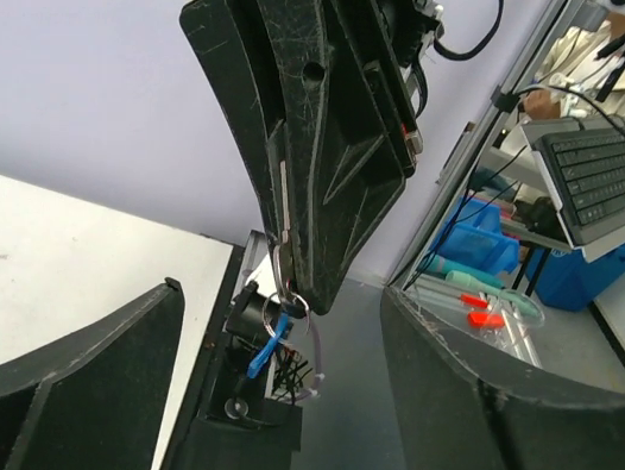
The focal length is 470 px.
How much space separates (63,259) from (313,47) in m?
0.670

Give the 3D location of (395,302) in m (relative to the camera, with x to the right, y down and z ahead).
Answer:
(0.023, 0.019, 0.130)

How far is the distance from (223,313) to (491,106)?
0.511m

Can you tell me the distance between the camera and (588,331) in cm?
253.4

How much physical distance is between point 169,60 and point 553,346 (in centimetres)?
227.8

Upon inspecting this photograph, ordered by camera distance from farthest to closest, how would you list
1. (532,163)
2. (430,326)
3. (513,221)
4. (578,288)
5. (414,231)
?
1. (578,288)
2. (513,221)
3. (414,231)
4. (532,163)
5. (430,326)

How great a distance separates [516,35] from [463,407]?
71.7cm

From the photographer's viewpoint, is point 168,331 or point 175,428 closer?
point 168,331

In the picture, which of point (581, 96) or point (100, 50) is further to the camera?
point (100, 50)

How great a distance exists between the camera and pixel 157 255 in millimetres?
773

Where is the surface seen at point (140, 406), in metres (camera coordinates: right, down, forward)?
(-0.042, 0.042, 0.112)

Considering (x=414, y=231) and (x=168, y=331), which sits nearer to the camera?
(x=168, y=331)

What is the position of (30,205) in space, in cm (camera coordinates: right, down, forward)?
(-47.4, -5.0, 76.2)

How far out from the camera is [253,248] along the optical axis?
2.849 feet

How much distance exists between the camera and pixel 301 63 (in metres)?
0.160

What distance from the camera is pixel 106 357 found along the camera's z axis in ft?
0.301

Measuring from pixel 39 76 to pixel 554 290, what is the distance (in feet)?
8.465

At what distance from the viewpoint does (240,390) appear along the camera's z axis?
1.996 ft

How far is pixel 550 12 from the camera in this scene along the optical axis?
2.045ft

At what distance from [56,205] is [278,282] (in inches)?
30.08

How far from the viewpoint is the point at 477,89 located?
2.346ft

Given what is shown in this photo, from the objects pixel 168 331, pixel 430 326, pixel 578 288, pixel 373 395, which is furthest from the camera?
pixel 578 288

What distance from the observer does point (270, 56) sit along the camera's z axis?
0.176 m
